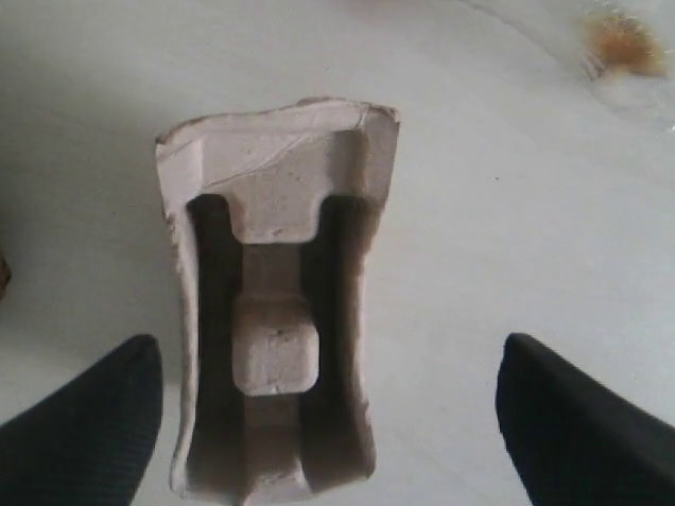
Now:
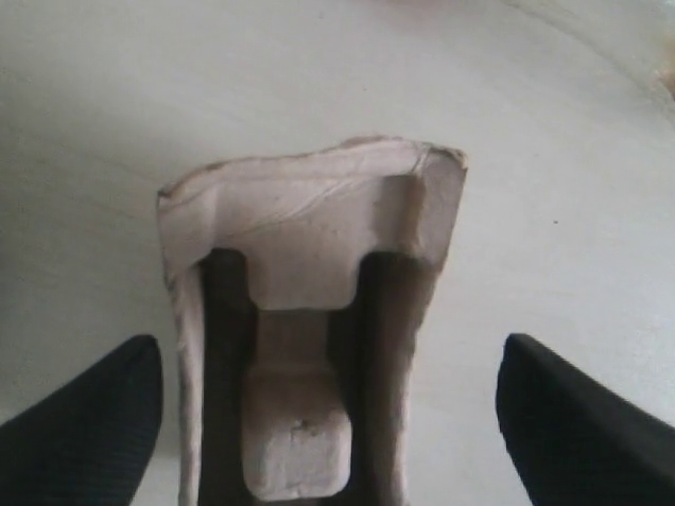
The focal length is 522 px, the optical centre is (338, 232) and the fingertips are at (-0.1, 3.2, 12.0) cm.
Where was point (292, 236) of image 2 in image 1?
[264, 182]
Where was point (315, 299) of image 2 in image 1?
[286, 235]
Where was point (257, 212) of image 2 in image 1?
[234, 162]
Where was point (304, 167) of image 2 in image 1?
[268, 122]
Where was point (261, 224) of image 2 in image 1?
[238, 172]
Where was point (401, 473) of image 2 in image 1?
[359, 372]
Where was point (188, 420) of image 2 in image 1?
[186, 327]
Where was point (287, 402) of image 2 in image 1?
[265, 317]
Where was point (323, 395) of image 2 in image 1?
[295, 311]
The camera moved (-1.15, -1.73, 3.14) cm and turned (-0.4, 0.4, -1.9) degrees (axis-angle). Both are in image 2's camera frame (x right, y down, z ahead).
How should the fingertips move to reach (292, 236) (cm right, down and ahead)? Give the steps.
In image 1: (264, 182)
Lens distortion: small
Without the rotation = (264, 182) rotated by (0.4, -0.4, 1.9) degrees = (262, 176)
Shift in y = 176 − 236 = -60 px
Pixels from centre = 176 − 232 = -56 px
Depth = (focal length × move down − pixels from centre × move ahead) ÷ shift = (522 × (-1.73) − (-56) × 3.14) ÷ (-60) = (-903.06 − (-175.84)) ÷ (-60) = -727.22 ÷ (-60) = 12.1 cm
Right of the camera = (x − centre x) × depth ÷ focal length = (292 − 338) × 12.1 ÷ 522 = -1.1 cm
Down from the camera = (y − centre y) × depth ÷ focal length = (236 − 232) × 12.1 ÷ 522 = 0.1 cm
Offset = (right, down, depth) − fingertips = (-1.1, 0.1, 12.1) − (-0.1, 3.2, 12.0) = (-1.0, -3.1, 0.1) cm
Between the fingers? no
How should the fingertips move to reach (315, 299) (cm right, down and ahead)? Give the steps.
In image 1: (286, 235)
Lens distortion: small
Without the rotation = (286, 235) rotated by (0.4, -0.4, 1.9) degrees = (282, 230)
Shift in y = 230 − 299 = -69 px
Pixels from centre = 230 − 232 = -2 px
Depth = (focal length × move down − pixels from centre × move ahead) ÷ shift = (522 × (-1.73) − (-2) × 3.14) ÷ (-69) = (-903.06 − (-6.28)) ÷ (-69) = -896.78 ÷ (-69) = 13.0 cm
Right of the camera = (x − centre x) × depth ÷ focal length = (315 − 338) × 13.0 ÷ 522 = -0.6 cm
Down from the camera = (y − centre y) × depth ÷ focal length = (299 − 232) × 13.0 ÷ 522 = 1.7 cm
Offset = (right, down, depth) − fingertips = (-0.6, 1.7, 13.0) − (-0.1, 3.2, 12.0) = (-0.5, -1.5, 1.0) cm
Between the fingers? maybe
